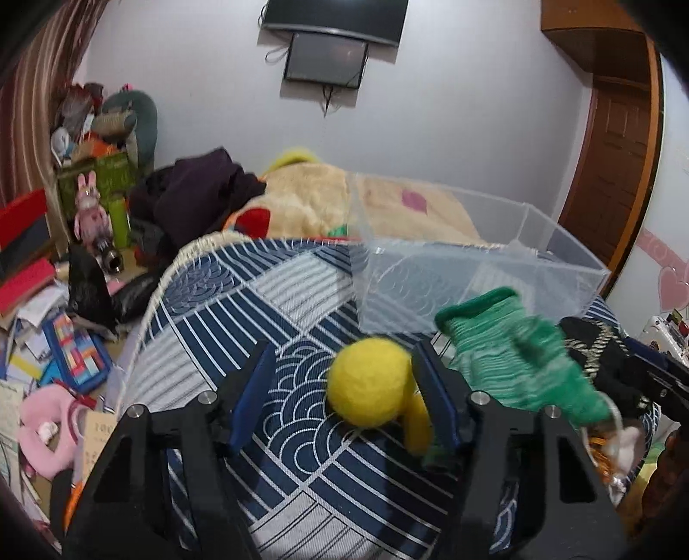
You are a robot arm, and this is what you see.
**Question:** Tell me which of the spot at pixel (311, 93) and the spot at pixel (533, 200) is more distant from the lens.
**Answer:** spot at pixel (533, 200)

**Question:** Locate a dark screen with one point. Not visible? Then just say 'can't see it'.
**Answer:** (327, 60)

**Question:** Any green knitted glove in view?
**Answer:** Yes.

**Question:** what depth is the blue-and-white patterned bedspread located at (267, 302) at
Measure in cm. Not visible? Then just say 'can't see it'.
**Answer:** 20.2

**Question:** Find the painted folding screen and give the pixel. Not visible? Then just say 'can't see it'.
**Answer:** can't see it

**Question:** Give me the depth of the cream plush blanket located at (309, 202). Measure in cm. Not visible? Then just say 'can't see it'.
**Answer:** 65.1

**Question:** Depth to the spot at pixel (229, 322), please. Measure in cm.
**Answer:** 18.1

